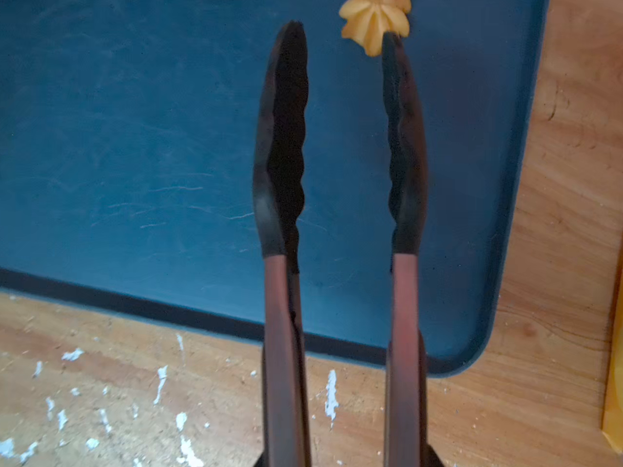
To keep the part of the blue tray at (110, 87) in view, which half of the photo should you cover, the right or left? Answer: Right.
If the image centre were the origin and the x-axis pointed right, would the blue tray at (110, 87)'s x value be negative or positive? Answer: Negative.
